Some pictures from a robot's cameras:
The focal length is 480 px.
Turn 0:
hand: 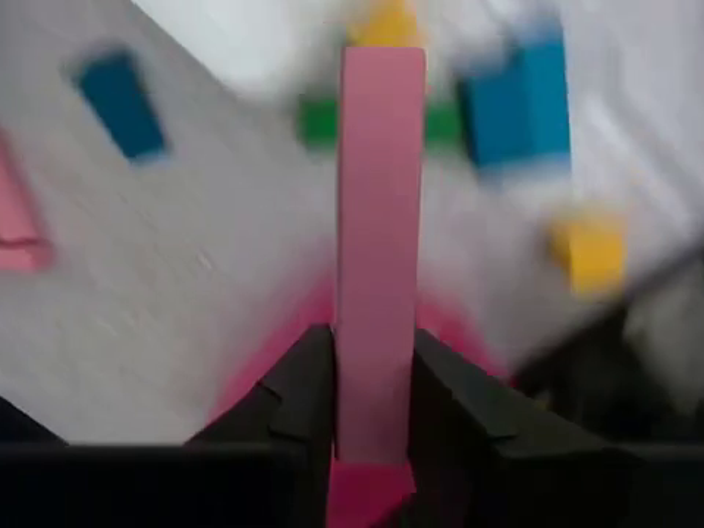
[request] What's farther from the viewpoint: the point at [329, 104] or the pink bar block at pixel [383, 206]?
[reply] the point at [329, 104]
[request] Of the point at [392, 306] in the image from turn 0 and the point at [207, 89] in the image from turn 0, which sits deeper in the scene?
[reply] the point at [207, 89] in the image from turn 0
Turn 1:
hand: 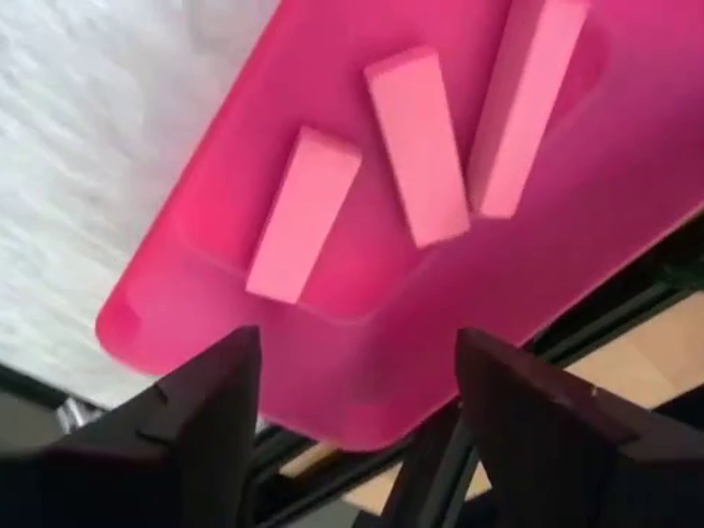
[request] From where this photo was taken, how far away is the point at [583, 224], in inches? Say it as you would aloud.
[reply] seven inches
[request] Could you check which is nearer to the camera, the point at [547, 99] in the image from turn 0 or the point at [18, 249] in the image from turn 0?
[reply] the point at [547, 99] in the image from turn 0
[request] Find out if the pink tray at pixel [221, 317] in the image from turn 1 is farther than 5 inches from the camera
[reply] yes
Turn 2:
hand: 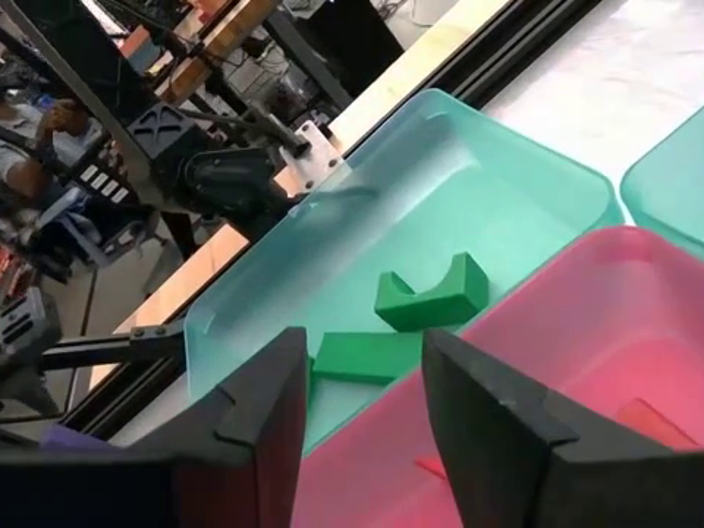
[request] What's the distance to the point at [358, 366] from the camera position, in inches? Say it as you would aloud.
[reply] twelve inches
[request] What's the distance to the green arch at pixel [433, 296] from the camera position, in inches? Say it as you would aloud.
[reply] eleven inches
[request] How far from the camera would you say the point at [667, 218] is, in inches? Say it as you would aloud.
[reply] eight inches
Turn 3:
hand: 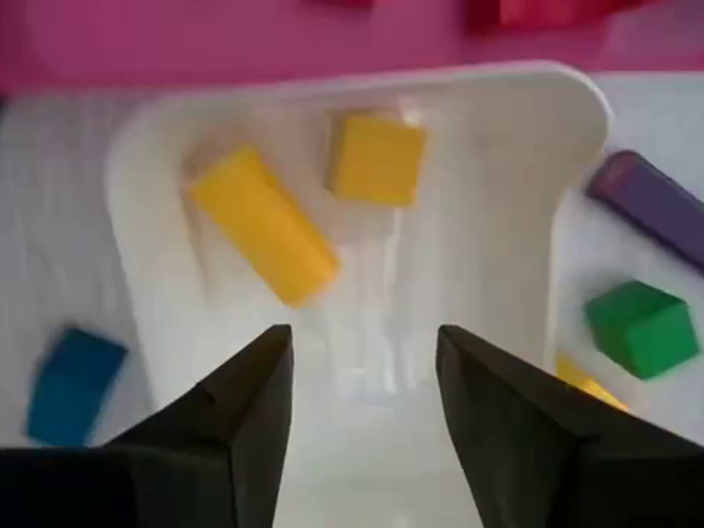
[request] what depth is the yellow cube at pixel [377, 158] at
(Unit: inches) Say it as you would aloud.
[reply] seven inches
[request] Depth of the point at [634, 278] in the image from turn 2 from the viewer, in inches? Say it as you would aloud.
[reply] eight inches
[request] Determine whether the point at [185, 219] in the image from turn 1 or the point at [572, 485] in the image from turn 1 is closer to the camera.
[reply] the point at [572, 485] in the image from turn 1
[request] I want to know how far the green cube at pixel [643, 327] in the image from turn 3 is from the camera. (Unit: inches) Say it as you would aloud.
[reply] eight inches
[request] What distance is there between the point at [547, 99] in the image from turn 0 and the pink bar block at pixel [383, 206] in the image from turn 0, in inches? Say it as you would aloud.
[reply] eight inches
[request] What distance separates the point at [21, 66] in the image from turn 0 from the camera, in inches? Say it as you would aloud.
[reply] eleven inches
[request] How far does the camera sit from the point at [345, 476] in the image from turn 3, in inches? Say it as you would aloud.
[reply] ten inches
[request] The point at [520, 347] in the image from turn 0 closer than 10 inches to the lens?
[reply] no
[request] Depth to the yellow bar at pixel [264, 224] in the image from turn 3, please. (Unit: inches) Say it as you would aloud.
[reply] seven inches
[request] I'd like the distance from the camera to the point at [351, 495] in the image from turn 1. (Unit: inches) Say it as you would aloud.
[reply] fourteen inches
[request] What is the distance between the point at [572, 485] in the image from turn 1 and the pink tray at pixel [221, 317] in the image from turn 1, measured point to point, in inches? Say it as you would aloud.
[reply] six inches
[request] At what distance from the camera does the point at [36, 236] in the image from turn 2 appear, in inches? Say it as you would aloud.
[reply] seventy-one inches
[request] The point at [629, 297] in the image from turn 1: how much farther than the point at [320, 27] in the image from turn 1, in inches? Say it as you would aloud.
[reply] three inches
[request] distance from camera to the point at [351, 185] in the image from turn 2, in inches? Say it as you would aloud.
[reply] fourteen inches
